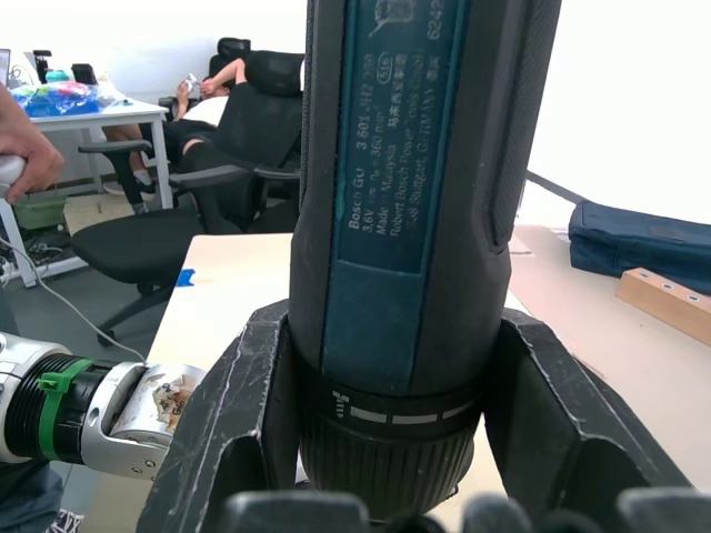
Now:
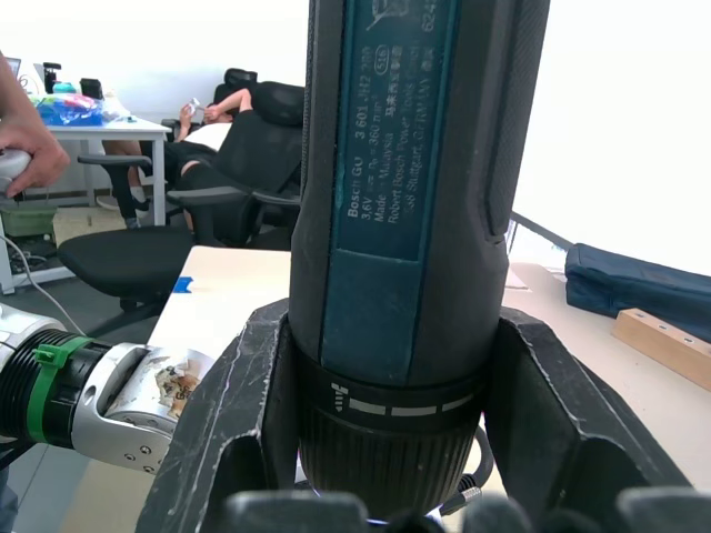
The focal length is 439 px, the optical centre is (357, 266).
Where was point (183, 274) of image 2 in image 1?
[185, 266]
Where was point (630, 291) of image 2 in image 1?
[635, 250]
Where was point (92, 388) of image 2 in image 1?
[96, 409]
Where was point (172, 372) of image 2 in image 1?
[168, 389]
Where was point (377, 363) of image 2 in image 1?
moved
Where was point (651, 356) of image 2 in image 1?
[656, 316]
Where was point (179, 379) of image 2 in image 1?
[175, 395]
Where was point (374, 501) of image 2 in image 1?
on the gripper
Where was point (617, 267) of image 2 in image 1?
[622, 224]
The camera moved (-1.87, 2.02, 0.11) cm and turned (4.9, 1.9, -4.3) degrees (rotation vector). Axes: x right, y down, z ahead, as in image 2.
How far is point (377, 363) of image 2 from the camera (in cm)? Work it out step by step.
Match in image 1: it moved, so can't triangulate
Estimated depth ≈ 6.8 cm
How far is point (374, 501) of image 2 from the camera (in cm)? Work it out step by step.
Match in image 1: it moves with the camera, so can't triangulate
Estimated depth ≈ 8.1 cm
